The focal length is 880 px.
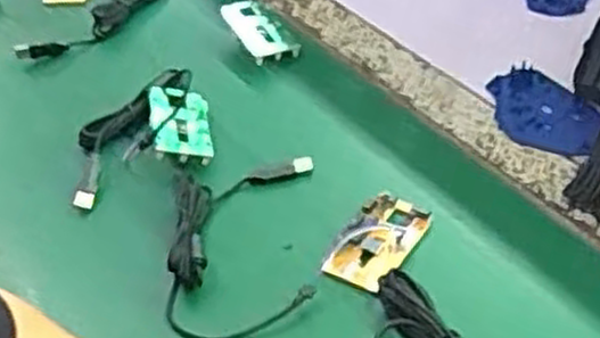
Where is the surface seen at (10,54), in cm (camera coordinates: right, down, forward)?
(-27.6, -11.0, 84.9)

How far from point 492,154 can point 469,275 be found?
0.108 m

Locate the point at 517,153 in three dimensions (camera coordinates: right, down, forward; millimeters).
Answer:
(159, -12, 639)

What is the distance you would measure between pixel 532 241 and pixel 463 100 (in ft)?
0.508

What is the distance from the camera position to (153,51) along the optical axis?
2.662ft

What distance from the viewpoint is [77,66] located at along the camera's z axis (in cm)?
82.7

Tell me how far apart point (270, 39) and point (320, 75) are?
6.3cm

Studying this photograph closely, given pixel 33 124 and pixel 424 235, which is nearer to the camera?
pixel 424 235

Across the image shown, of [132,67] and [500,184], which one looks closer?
[500,184]

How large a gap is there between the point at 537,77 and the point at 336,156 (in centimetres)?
18.2

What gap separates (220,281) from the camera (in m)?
0.580

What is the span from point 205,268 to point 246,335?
6.1 centimetres

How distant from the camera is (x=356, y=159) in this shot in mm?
654

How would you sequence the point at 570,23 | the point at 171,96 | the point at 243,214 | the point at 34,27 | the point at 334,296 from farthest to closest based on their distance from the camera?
the point at 34,27, the point at 570,23, the point at 171,96, the point at 243,214, the point at 334,296

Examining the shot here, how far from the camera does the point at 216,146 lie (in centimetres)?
69.4

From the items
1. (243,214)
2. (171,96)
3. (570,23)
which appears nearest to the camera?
(243,214)

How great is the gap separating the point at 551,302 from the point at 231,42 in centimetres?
37.9

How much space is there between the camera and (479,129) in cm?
66.4

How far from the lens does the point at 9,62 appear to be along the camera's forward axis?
0.839 meters

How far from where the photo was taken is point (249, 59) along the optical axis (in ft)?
2.537

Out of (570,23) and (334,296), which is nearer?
(334,296)

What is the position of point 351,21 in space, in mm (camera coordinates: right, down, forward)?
(47, -135, 799)

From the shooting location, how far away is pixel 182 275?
570 mm
